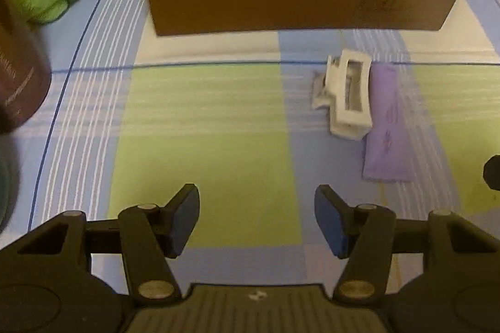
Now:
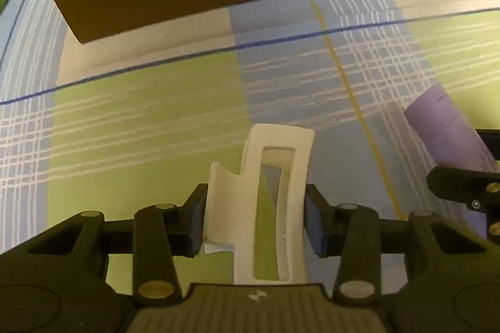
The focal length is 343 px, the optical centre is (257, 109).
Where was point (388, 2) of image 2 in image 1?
[400, 47]
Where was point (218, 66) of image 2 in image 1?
[266, 74]
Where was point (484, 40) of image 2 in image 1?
[472, 87]
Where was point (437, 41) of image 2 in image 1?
[433, 82]
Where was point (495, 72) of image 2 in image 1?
[477, 112]
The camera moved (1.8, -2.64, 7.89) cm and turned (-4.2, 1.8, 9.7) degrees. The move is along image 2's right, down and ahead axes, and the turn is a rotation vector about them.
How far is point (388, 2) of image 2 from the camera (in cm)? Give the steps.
Match in image 1: (400, 47)
Lens distortion: too large to triangulate
Estimated depth ≈ 27.4 cm
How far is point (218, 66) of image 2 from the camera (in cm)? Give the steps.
Match in image 1: (266, 74)
Lens distortion: small
With the camera's turn undone = (266, 74) rotated by (4.2, -1.8, -9.7) degrees = (247, 48)
Parallax in x = 247 − 218 = 29 px
Pixels from centre = 247 − 257 = -10 px
Depth = (focal length × move right − pixels from centre × move ahead) / parallax = (343 × 1.8 − (-10) × 7.89) / 29 = (617.4 − (-78.9)) / 29 = 696.3 / 29 = 24.0 cm
